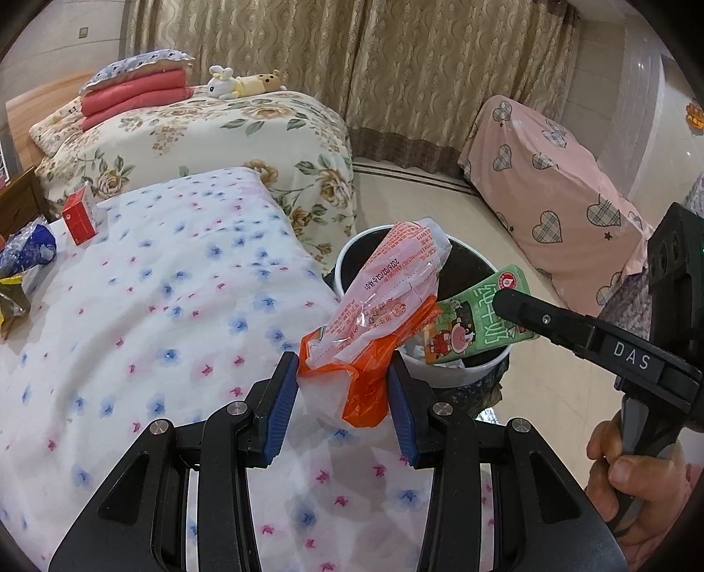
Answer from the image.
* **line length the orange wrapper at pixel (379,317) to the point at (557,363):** 1177 mm
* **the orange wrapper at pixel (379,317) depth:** 110 mm
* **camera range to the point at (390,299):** 112 mm
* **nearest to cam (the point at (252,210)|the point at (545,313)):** the point at (545,313)
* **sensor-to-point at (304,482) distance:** 110 mm
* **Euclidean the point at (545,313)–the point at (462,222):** 1483 mm
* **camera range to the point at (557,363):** 825 mm
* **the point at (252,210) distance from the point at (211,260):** 83 mm
